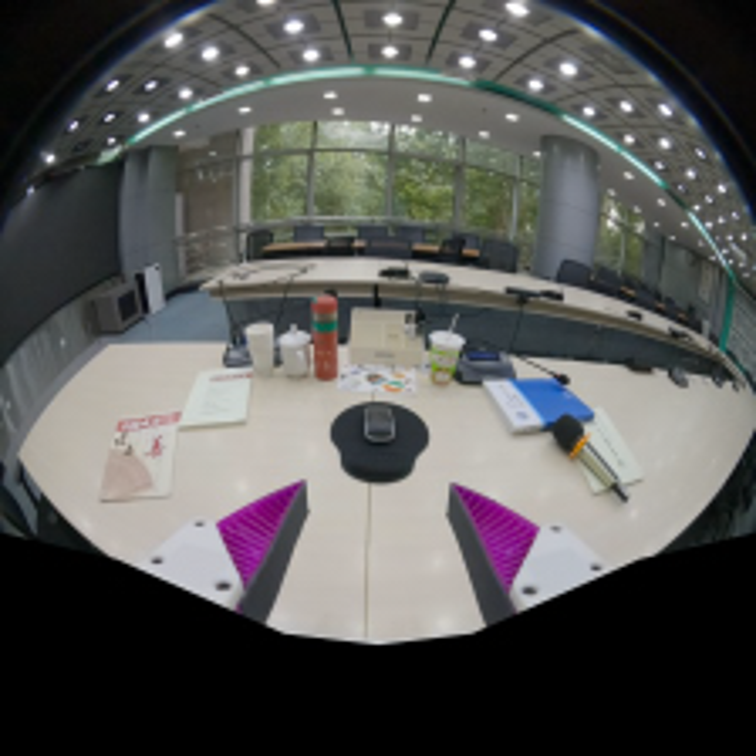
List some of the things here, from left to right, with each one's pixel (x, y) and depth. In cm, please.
- white booklet: [217, 396], 69.1 cm
- black microphone: [237, 356], 85.3 cm
- white paper cup: [261, 335], 73.2 cm
- white lidded mug: [295, 349], 74.6 cm
- red thermos bottle: [322, 308], 70.3 cm
- black mouse pad: [366, 460], 54.4 cm
- beige box: [389, 339], 89.7 cm
- plastic drink cup: [443, 345], 72.3 cm
- blue folder: [551, 399], 71.7 cm
- black microphone: [568, 433], 55.8 cm
- white booklet: [602, 433], 61.2 cm

